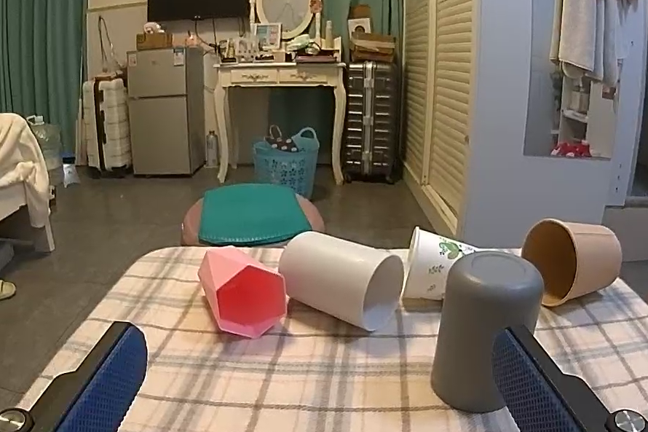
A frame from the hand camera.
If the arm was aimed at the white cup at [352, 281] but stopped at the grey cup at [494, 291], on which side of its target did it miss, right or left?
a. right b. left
a.
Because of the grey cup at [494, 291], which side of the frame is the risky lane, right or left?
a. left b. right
b.
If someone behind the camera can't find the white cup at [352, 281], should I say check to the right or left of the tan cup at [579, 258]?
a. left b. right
a.
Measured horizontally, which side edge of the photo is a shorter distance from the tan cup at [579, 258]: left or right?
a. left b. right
b.
